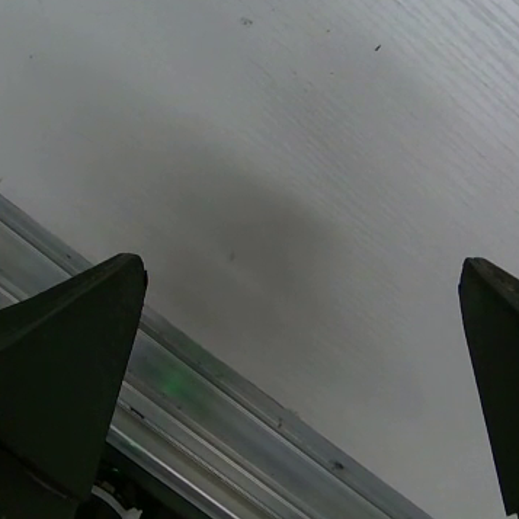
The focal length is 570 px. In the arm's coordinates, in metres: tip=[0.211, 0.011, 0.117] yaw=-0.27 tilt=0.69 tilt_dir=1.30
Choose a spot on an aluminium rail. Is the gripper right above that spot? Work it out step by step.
Aluminium rail: pixel (228, 410)
Going straight down, the gripper lands at: (308, 194)
Gap right in the image ≈ -0.040 m
Gap up in the image ≈ -0.113 m
Image right, in the arm's axes = (cos(yaw), sin(yaw)) = (cos(-0.27), sin(-0.27)) = (0.964, -0.267)
Image up, in the arm's axes = (-sin(yaw), cos(yaw)) = (0.267, 0.964)
Move = gap right × image right + gap up × image up = -0.040 × (0.964, -0.267) + (-0.113) × (0.267, 0.964) = (-0.069, -0.098) m
Target = tip + move = (0.211, 0.011) + (-0.069, -0.098) = (0.142, -0.087) m
Distance to move = √((-0.069)² + (-0.098)²) = 0.120 m
Lined up (within 0.02 m)? 0.120 ≥ 0.02, so no
